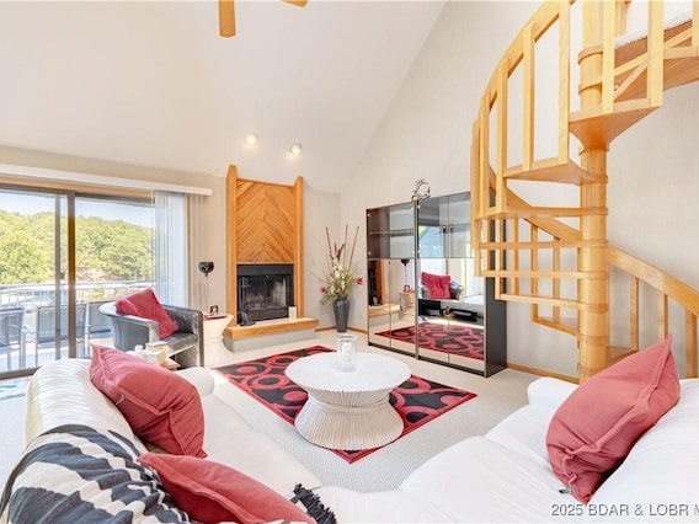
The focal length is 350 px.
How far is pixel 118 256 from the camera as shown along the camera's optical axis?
12.7ft

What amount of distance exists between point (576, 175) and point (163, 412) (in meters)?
2.17

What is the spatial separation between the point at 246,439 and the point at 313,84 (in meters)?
3.87

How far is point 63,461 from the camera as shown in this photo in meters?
0.64

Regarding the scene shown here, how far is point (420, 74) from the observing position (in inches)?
175

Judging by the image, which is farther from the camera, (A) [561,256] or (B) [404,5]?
(B) [404,5]

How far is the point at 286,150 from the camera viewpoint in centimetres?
469

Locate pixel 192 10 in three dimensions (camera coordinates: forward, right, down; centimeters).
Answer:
(298, -138, -221)

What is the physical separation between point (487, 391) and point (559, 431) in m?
1.86

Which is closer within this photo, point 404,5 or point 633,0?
point 633,0

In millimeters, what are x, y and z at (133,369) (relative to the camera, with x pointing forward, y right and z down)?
(1224, -787, 391)

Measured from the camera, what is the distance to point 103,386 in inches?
46.6

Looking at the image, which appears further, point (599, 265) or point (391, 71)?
point (391, 71)

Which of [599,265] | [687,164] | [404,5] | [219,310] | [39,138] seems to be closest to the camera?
[599,265]

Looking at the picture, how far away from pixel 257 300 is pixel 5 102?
10.8 feet

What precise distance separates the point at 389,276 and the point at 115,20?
3.70 metres

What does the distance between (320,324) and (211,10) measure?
415 centimetres

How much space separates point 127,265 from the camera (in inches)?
155

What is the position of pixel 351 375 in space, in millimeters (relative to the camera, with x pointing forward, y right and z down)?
(2343, 7, 766)

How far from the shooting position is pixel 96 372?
126cm

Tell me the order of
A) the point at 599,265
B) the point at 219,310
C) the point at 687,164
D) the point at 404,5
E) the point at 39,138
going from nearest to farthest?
the point at 599,265 < the point at 687,164 < the point at 39,138 < the point at 404,5 < the point at 219,310

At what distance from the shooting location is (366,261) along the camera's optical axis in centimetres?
517

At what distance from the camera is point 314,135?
4.69m
